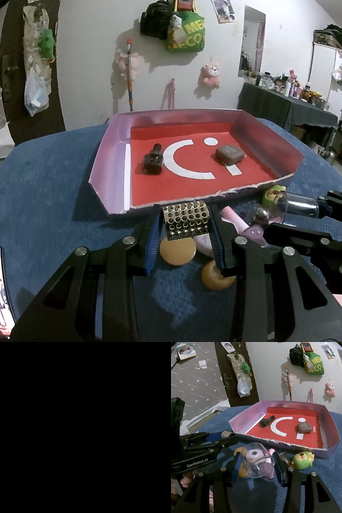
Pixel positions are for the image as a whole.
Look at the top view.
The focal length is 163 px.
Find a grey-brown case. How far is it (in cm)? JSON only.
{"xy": [229, 155], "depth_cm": 29.9}
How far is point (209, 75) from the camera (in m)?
1.293
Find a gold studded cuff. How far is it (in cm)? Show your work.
Position in the image: (186, 220)
Opposite edges: (165, 223), (209, 216)
Size in pixels = sqrt((209 - 165)^2 + (223 - 216)^2) = 45 px
True size ≈ 3.0 cm
Depth = focal length * true size / size in pixels = 163 * 3.0 / 45 = 10.9 cm
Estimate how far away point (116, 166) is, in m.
0.277
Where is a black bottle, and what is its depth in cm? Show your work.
Position in the image: (154, 162)
Opposite edges: (143, 158), (163, 159)
Size in pixels = sqrt((163 - 143)^2 + (159 - 158)^2) = 20 px
True size ≈ 3.3 cm
Depth = focal length * true size / size in pixels = 163 * 3.3 / 20 = 26.9 cm
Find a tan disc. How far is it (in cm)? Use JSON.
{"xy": [177, 250], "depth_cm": 15.3}
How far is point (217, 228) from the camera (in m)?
0.090
